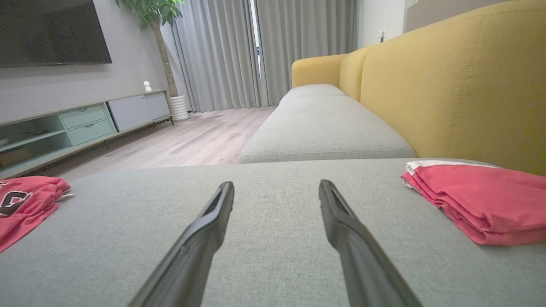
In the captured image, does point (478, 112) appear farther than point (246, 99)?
No

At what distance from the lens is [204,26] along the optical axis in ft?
11.181

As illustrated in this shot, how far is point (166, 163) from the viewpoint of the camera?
5.487ft

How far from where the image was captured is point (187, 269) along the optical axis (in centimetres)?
6.4

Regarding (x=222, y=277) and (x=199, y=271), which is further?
(x=222, y=277)

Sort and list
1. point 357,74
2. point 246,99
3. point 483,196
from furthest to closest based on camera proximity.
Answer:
point 246,99 → point 357,74 → point 483,196

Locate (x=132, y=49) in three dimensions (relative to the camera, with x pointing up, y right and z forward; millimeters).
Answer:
(1619, -1891, 2745)

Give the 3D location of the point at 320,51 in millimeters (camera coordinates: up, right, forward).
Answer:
(1877, 746, 3286)

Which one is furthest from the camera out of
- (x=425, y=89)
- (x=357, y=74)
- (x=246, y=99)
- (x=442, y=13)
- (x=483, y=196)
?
(x=246, y=99)

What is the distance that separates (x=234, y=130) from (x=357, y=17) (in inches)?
99.04

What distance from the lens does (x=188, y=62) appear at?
3.677 m

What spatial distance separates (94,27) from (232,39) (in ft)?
6.209

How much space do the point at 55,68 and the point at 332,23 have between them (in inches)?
135.35

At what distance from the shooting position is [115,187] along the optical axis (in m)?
0.451

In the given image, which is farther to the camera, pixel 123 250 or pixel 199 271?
pixel 123 250

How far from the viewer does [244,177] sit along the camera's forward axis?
0.416 m

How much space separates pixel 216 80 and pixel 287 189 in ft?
12.812

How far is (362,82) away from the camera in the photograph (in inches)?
56.93

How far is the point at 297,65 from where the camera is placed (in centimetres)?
268.0

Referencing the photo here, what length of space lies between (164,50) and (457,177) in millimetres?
3736

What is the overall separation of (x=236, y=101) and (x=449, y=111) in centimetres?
368.4

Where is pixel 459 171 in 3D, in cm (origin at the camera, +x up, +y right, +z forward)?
(-0.2, 27.3, 30.1)

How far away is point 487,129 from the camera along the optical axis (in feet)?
1.582
